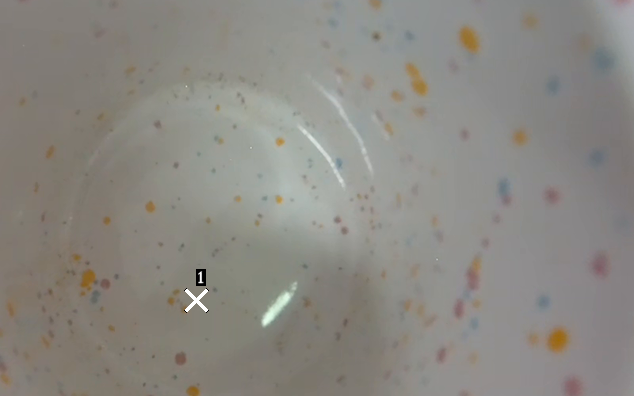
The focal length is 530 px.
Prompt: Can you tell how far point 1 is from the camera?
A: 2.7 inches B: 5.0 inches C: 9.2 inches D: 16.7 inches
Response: B

